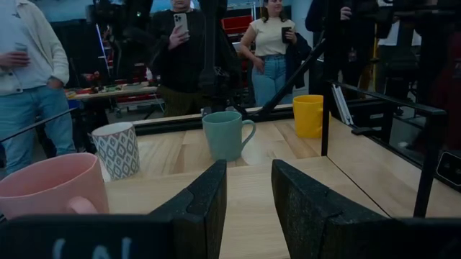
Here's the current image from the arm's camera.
I need the teal green mug at pixel (223, 123) lined up with the gripper without moving the gripper. Should I move it left or right, as it appears in the image? right
Hey, the gripper's getting a bit close to the pink mug at pixel (66, 191) — which way should it scoot sideways to back off? right
Camera-relative depth: does the pink mug at pixel (66, 191) move closer or farther to get to the teal green mug at pixel (223, 123)? farther
Should the gripper move down or up in the image if it needs to back off from the pink mug at pixel (66, 191)? up
In the image, to move the teal green mug at pixel (223, 123) to the pink mug at pixel (66, 191), is the direction down or up? down
